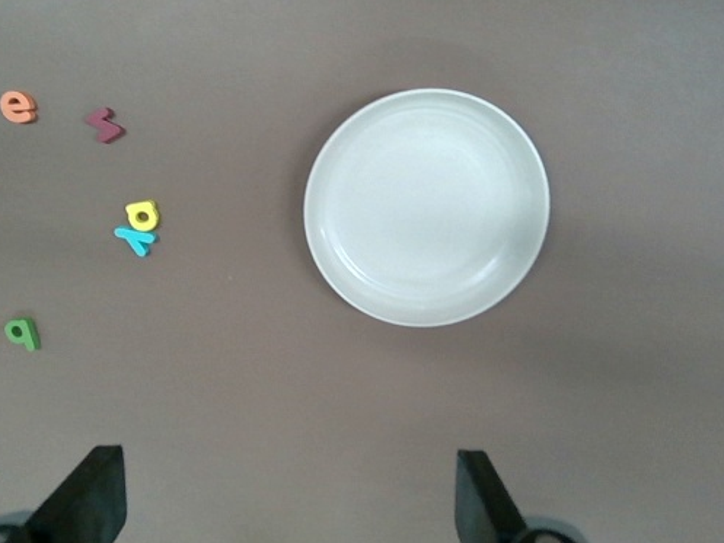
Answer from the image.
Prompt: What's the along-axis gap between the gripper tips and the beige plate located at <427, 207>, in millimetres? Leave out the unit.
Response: 324

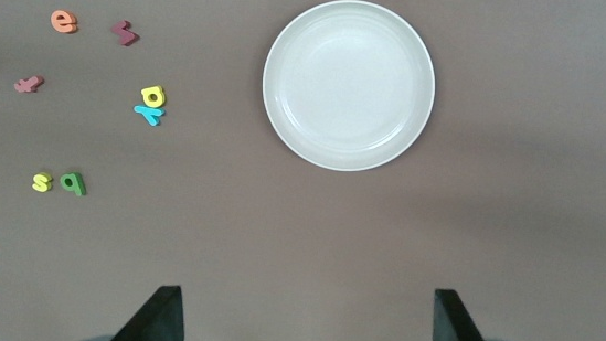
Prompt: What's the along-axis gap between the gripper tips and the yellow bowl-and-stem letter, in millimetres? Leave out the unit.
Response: 383

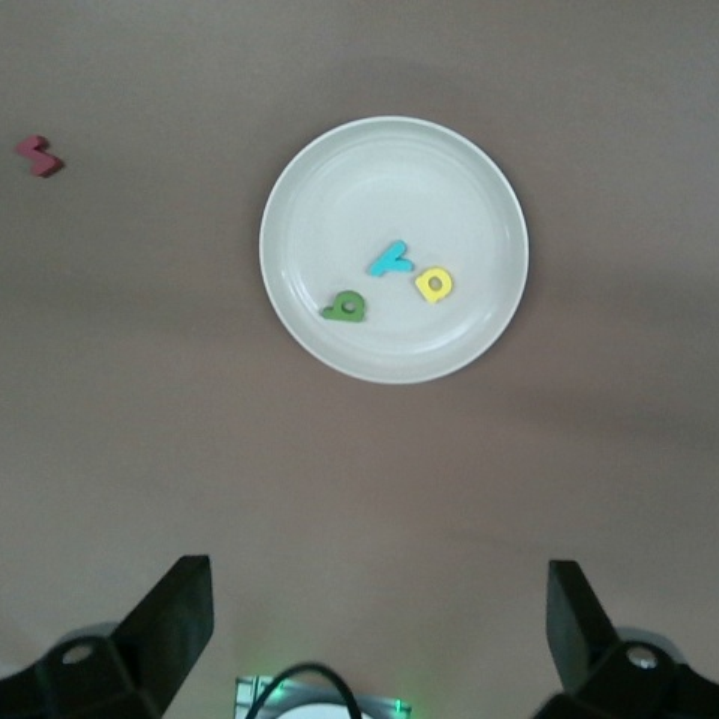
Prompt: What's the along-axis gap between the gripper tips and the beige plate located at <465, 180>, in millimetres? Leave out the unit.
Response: 272

